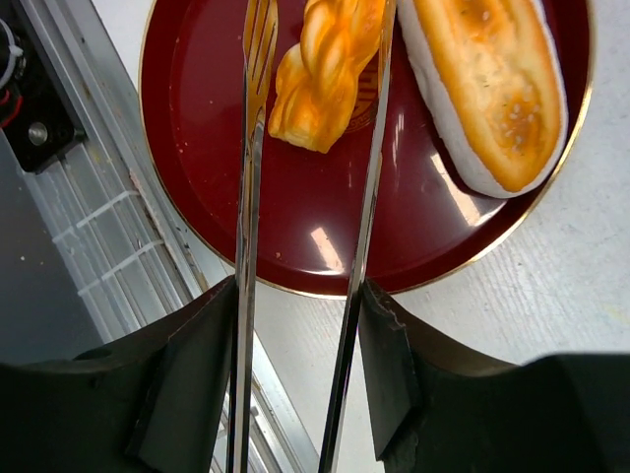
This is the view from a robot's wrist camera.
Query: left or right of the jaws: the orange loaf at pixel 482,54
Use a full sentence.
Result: To reach the orange loaf at pixel 482,54, the hand has to go right.
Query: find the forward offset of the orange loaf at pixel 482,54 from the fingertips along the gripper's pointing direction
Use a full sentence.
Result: In the gripper's forward direction, the gap from the tips to the orange loaf at pixel 482,54 measures 13.4 cm.
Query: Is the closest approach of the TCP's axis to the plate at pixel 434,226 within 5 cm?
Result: no
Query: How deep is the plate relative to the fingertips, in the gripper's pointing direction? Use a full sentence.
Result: Measured along the approach axis, the fingertips are short of the plate by 9.6 cm.
